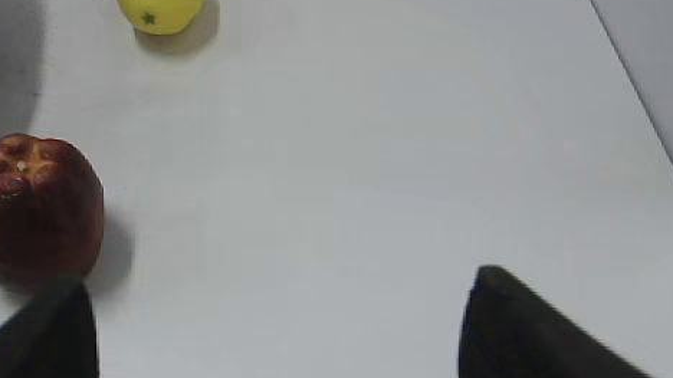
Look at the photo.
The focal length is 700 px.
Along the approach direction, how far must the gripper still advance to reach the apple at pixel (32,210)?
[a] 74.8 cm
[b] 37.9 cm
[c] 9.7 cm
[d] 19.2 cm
d
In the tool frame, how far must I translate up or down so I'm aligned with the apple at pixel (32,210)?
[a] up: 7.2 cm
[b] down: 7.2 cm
b
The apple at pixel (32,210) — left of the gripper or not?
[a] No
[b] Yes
b
